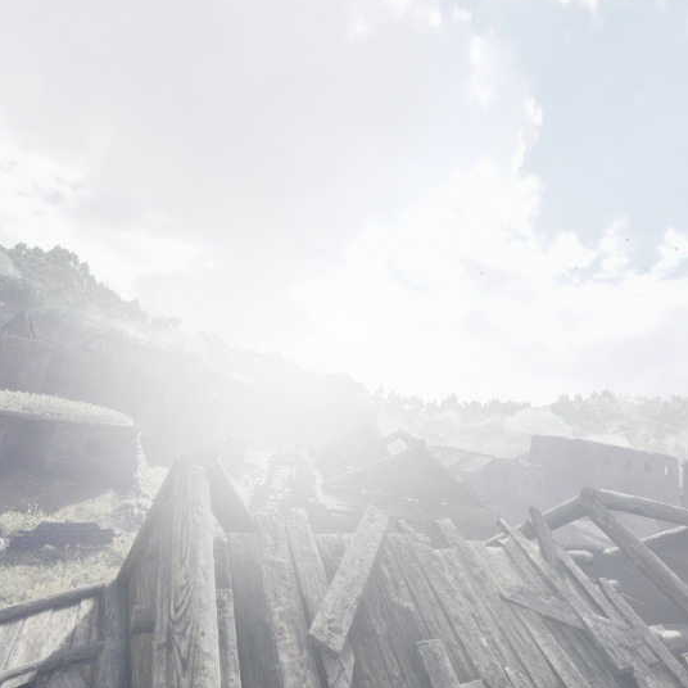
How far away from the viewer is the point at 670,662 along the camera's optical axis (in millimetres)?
6317

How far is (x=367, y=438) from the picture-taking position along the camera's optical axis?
33.8 metres

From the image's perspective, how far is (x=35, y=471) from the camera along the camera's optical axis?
19.3 metres

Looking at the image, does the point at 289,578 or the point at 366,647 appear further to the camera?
the point at 289,578

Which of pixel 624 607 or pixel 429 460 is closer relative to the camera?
pixel 624 607

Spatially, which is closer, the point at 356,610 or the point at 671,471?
the point at 356,610

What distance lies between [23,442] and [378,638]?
1023 inches

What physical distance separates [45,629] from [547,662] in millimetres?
8082

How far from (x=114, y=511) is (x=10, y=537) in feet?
12.6

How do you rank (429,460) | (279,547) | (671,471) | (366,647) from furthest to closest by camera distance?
(671,471) → (429,460) → (279,547) → (366,647)

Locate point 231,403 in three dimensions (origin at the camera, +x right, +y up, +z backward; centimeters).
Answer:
(-1620, -875, -5976)

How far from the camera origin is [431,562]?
6162 mm

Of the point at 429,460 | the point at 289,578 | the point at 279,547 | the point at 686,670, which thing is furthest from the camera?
the point at 429,460

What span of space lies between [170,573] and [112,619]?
436cm

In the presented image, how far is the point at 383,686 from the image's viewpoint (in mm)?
4400

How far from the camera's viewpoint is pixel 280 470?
45850 millimetres

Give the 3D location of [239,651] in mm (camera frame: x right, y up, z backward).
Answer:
(-1028, -3036, -4144)

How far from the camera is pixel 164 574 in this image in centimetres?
444

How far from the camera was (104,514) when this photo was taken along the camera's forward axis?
1785 centimetres

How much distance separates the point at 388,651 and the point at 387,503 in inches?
583

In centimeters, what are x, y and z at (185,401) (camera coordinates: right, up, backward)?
(-1202, -440, -3141)

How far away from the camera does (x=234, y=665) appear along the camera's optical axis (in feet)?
13.1

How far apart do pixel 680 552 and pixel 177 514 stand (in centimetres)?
1412
